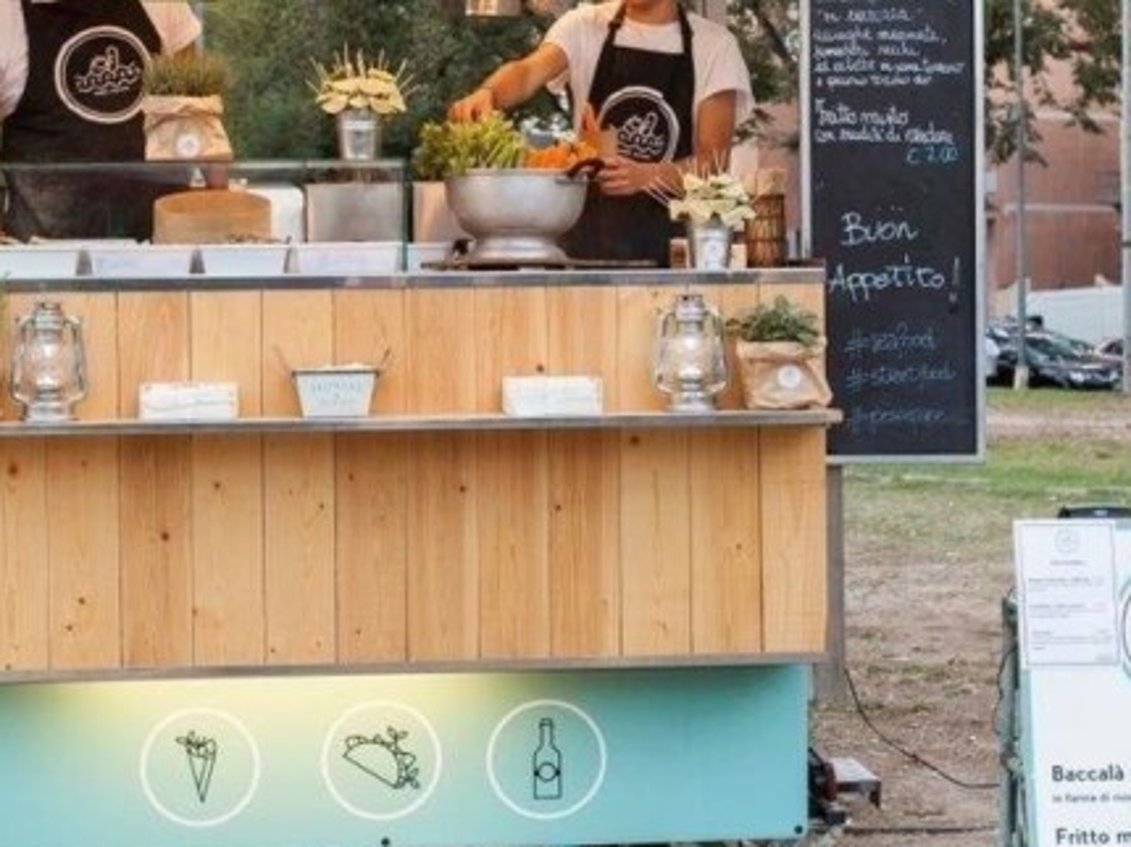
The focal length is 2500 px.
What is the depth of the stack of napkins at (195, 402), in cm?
567.8
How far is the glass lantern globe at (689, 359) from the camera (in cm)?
575.0
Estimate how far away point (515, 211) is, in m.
6.094
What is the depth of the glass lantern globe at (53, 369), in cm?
567.2
